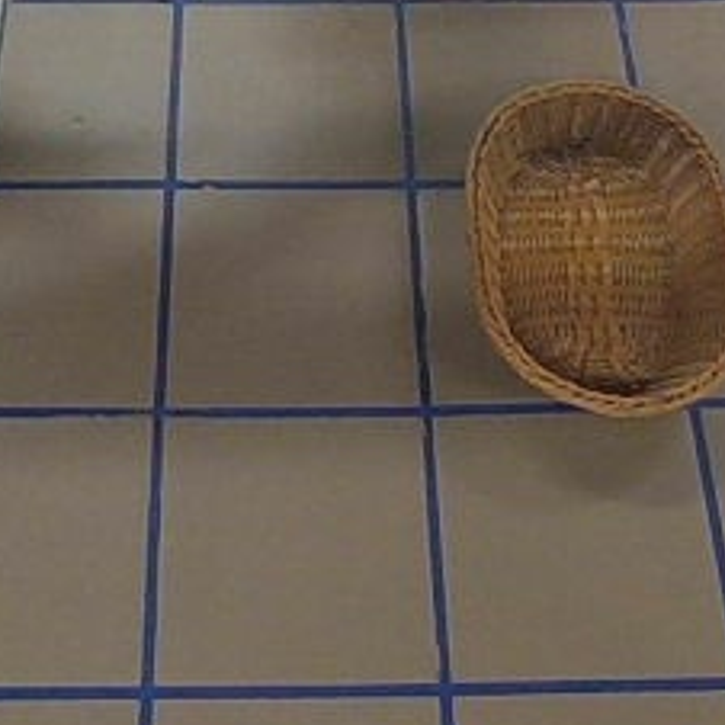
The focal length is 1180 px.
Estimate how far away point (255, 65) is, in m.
1.26
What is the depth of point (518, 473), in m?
1.03
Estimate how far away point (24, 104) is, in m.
1.23
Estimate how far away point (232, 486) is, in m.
1.03
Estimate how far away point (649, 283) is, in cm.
110.9
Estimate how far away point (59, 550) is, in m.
1.00
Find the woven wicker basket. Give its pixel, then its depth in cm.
(607, 238), 112.7 cm
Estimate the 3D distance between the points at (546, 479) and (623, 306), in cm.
18.1
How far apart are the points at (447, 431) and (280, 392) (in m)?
0.15
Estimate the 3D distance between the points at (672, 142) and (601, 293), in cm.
16.7
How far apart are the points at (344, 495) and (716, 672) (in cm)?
32.9
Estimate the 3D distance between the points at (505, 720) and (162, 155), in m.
0.61
